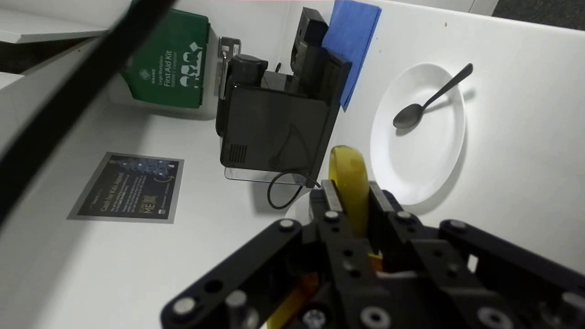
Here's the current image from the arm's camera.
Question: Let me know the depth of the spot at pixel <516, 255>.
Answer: About 10.3 cm.

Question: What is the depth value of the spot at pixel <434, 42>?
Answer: About 41.6 cm.

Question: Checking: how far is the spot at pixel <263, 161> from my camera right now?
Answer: About 70.9 cm.

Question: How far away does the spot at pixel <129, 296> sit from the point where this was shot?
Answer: About 58.3 cm.

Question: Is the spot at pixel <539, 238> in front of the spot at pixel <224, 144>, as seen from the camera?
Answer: Yes.

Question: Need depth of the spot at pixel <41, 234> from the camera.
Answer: About 65.3 cm.

